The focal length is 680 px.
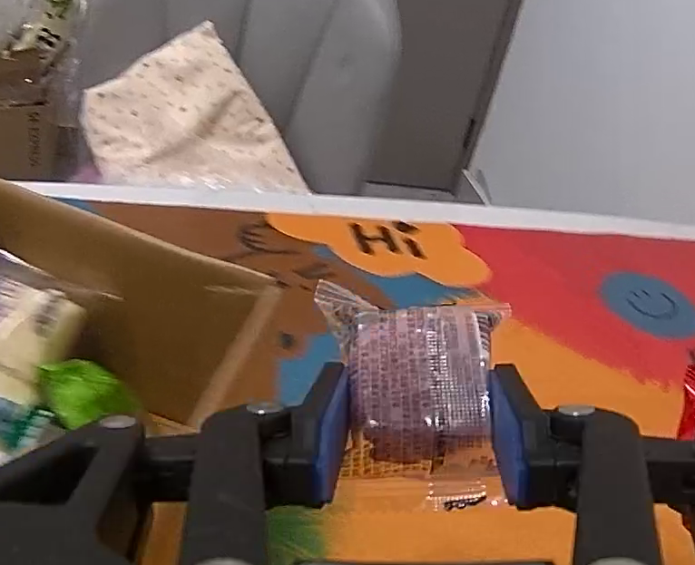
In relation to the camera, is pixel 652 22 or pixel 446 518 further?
pixel 652 22

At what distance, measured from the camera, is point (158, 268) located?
266 millimetres

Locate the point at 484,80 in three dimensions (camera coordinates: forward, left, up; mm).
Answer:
(1996, -419, 623)

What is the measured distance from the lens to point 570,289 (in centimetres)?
49.6

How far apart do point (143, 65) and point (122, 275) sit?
708 mm

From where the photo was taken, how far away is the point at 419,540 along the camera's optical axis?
0.959ft

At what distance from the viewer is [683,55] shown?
1.195m

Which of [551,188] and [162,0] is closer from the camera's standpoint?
[162,0]

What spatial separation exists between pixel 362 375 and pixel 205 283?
0.131 m

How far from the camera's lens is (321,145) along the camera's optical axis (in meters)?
0.972

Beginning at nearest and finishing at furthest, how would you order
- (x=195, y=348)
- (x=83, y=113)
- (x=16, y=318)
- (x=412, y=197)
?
(x=16, y=318), (x=195, y=348), (x=83, y=113), (x=412, y=197)

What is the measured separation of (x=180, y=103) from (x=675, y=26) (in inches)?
39.35

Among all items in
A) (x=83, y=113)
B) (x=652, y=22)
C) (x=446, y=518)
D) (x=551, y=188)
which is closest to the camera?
(x=446, y=518)

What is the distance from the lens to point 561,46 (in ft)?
5.385

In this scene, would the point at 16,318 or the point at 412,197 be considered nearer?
the point at 16,318

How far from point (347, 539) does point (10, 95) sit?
4.934ft

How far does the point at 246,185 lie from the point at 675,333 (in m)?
0.630

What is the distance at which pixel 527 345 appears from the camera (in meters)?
0.430

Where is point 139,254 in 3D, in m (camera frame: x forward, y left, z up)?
(0.266, 0.084, 0.010)

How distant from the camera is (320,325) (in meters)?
0.407

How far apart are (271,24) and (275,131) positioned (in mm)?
163

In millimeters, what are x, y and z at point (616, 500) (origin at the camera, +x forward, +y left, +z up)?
(76, -32, -27)

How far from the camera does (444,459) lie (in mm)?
144
